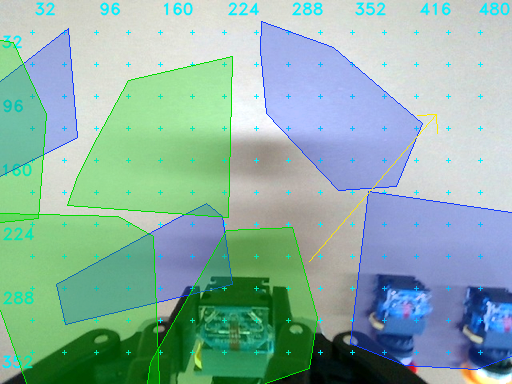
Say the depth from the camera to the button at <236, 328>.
Approx. 14.1 cm.
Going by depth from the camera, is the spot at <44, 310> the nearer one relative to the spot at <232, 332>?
No.
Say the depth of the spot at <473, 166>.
Approx. 24.4 cm.
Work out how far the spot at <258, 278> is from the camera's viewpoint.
Approx. 16.7 cm.
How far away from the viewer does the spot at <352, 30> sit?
Approx. 22.9 cm.
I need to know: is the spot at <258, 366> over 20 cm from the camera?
No.
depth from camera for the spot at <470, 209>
Approx. 25.0 cm.
